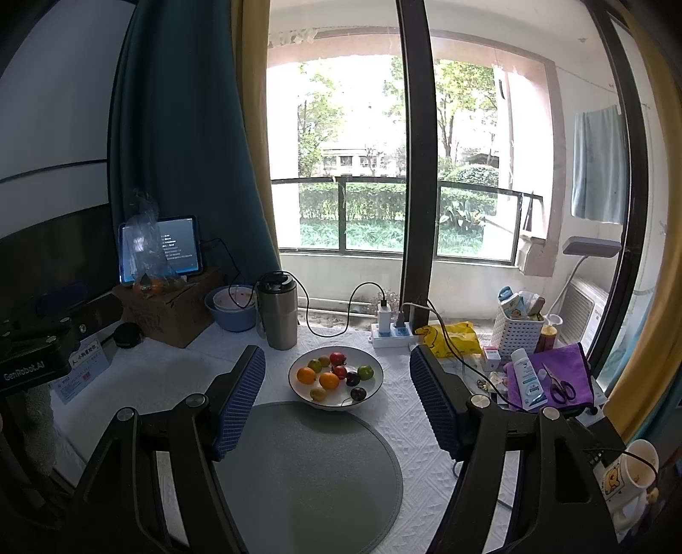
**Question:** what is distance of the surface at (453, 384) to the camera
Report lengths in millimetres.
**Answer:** 88 mm.

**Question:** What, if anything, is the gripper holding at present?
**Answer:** Nothing.

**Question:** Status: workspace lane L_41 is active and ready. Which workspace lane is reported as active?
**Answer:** Lane L_41.

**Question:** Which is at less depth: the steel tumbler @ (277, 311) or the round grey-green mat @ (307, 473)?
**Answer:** The round grey-green mat.

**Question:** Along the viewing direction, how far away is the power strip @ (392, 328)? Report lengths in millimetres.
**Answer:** 609 mm.

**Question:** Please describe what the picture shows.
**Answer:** The picture shows two dark robotic gripper arms over a table with a white cover, on which there are a plate of fruit, a round mat, a metal flask and various household items, in front of a large window overlooking greenery.

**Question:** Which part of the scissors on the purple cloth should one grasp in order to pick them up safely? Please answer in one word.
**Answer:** Handles

